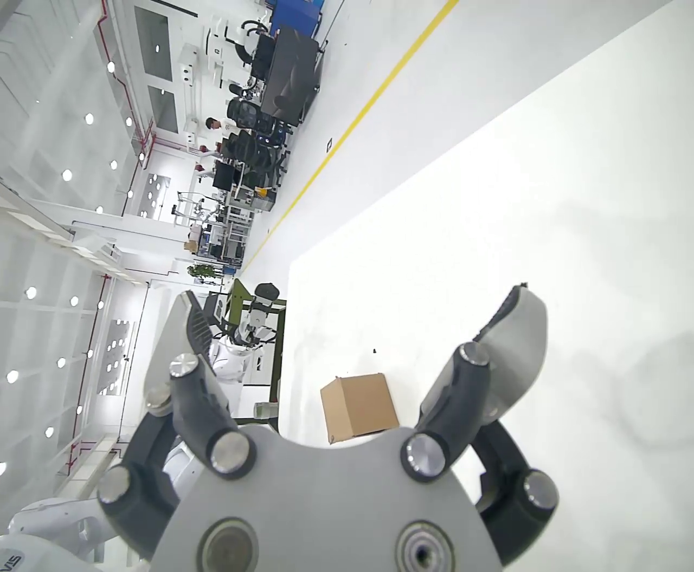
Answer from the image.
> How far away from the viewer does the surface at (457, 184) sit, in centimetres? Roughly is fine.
It's 34 cm away.
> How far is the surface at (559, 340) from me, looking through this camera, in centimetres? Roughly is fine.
Depth: 21 cm.
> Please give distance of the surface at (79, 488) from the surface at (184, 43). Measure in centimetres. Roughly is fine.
Straight line: 852 cm.
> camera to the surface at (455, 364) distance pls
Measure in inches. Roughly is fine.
3 in, roughly.
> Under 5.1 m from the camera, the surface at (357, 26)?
yes
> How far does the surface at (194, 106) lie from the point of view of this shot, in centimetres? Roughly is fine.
The camera is 544 cm from the surface at (194, 106).
